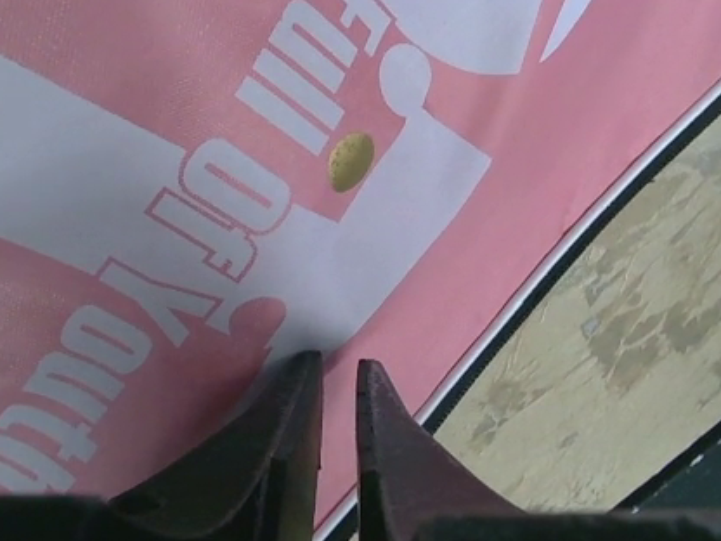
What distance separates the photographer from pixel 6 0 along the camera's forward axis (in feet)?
0.31

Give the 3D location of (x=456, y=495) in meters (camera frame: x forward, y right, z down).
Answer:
(0.077, 0.011, 0.026)

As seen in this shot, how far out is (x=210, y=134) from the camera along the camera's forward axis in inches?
4.65

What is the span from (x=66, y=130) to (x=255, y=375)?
6.7 centimetres

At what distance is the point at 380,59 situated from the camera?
128mm

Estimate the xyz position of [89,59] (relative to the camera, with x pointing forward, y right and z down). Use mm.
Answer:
(103, -41, -32)

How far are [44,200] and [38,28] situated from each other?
0.089ft

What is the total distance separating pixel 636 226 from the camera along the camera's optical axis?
8.84 inches

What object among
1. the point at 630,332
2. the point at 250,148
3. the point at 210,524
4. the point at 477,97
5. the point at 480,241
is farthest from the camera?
the point at 630,332

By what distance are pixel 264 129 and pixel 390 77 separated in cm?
2.7

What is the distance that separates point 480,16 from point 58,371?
0.349 feet

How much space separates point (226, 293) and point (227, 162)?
0.03 m

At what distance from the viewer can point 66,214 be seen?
11.3 centimetres

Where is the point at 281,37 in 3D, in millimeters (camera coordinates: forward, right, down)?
(116, -14, -40)

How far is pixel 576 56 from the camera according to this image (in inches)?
6.08

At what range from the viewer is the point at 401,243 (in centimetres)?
15.4

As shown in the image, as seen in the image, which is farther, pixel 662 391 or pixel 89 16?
pixel 662 391

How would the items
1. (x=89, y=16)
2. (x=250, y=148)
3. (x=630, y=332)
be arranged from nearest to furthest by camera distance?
(x=89, y=16)
(x=250, y=148)
(x=630, y=332)

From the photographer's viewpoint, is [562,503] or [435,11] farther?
[562,503]

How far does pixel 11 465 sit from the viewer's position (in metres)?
0.13

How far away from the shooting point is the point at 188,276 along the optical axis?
5.11 inches

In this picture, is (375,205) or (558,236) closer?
(375,205)

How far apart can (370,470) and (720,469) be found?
1.074 feet
